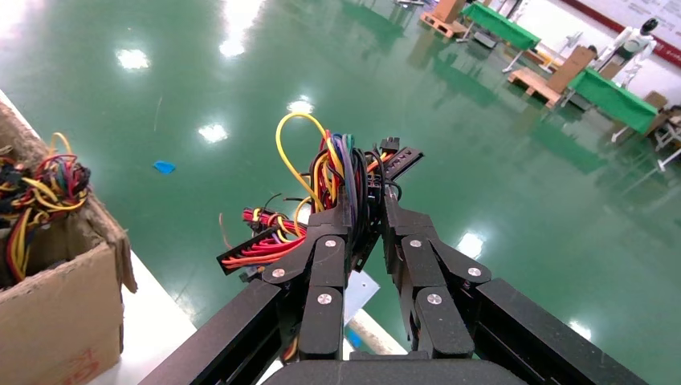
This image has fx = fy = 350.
The distance from the camera to point [586, 78] is 11.0 ft.
In the real scene, point [586, 78] and point [585, 85] are separated by 0.2 ft, point to point.
Point [585, 85] sits 11.1 ft from the camera.
